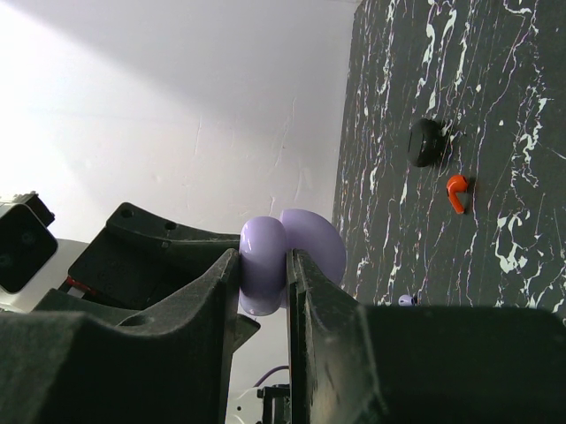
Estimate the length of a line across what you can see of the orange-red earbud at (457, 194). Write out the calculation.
Real size ≈ 3.1 cm
Endpoints: (457, 175), (457, 212)
Apparent size = 212 − 175 = 37 px
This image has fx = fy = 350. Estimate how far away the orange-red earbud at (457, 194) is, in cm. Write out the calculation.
Distance = focal length × real size ÷ apparent size = 350 × 3.1 ÷ 37 = 29.3 cm
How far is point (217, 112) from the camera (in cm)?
77.8
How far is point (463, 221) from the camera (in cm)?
29.3
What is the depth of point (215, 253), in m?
0.216
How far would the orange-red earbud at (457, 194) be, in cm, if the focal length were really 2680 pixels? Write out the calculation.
Distance = focal length × real size ÷ apparent size = 2680 × 3.1 ÷ 37 = 224.5 cm
